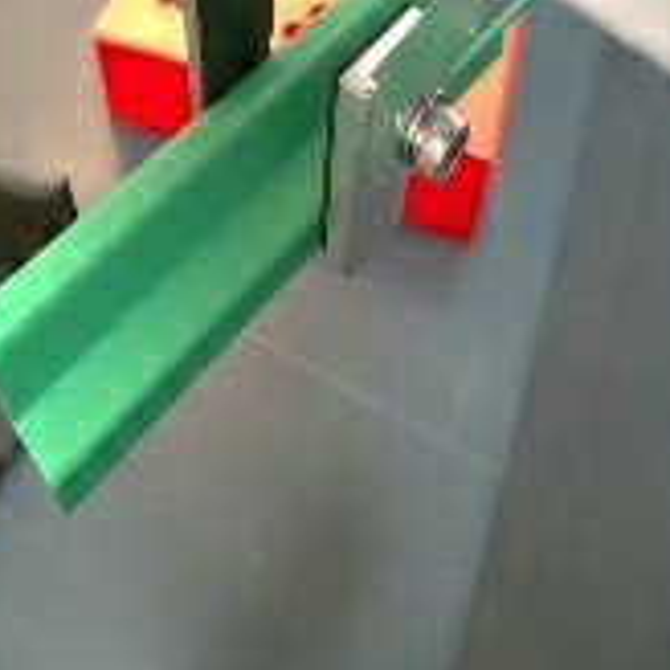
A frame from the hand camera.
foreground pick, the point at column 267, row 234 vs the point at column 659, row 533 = The point at column 267, row 234.
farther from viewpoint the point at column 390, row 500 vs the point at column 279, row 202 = The point at column 390, row 500.
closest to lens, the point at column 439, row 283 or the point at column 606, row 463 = The point at column 606, row 463.
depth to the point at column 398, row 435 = 311 mm.
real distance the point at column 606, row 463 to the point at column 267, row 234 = 227 mm.
